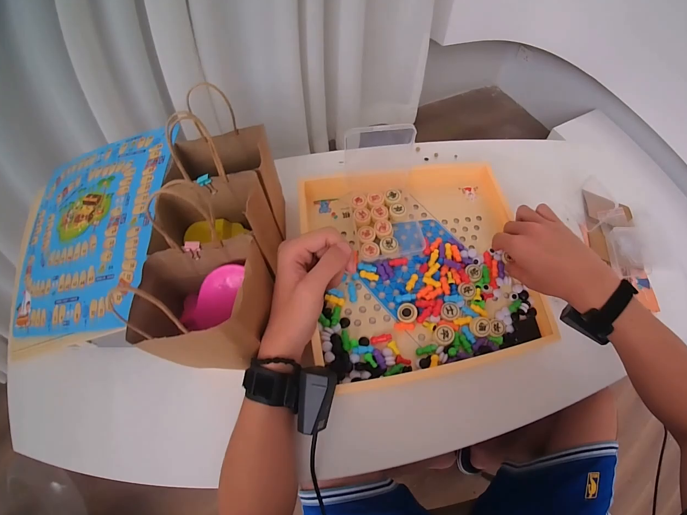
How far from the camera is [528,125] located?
1501 mm

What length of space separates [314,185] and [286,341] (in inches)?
10.43

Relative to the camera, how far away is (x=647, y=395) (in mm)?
216

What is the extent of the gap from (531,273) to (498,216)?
16.0cm

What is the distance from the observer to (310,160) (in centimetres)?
53.9

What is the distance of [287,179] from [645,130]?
1596 millimetres

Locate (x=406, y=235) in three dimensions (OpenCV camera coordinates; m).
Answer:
(0.088, -0.031, 0.467)

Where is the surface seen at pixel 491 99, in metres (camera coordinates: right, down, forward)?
(0.791, -0.908, 1.621)

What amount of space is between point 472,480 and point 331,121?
118.0 cm

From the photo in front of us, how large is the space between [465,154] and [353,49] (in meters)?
0.497

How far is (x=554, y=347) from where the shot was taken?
13.50 inches

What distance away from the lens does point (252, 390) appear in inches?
12.10

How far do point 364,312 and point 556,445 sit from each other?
1.299 feet

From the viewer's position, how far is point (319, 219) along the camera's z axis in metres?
0.484

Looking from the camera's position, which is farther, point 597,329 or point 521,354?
point 521,354

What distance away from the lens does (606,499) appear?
301 mm

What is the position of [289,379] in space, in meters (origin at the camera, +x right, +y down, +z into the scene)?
(-0.059, 0.120, 0.320)

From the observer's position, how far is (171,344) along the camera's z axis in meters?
0.259

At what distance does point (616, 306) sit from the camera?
257 mm
